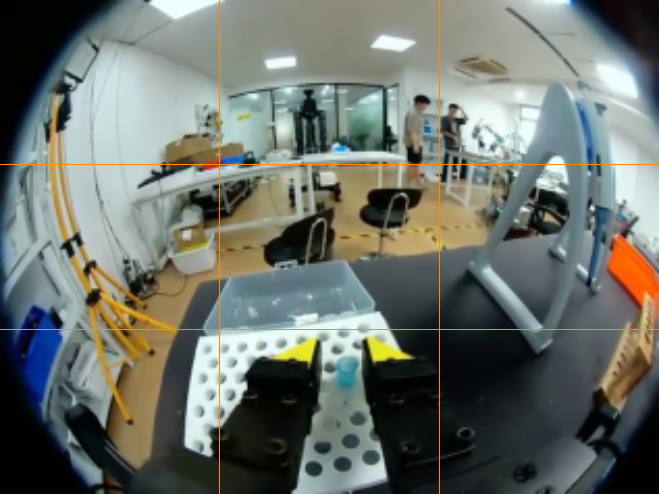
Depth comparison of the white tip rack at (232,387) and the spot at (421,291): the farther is the spot at (421,291).
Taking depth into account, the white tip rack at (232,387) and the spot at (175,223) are 2726 mm apart.
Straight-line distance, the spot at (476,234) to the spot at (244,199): 3360 mm.
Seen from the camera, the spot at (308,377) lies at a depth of 82 mm.
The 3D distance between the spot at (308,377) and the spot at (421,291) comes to 205 mm.
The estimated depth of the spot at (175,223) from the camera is 2015 mm.
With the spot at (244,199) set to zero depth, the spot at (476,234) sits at -1238 mm.
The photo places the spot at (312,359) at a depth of 98 mm.
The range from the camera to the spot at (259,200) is 3135 mm.
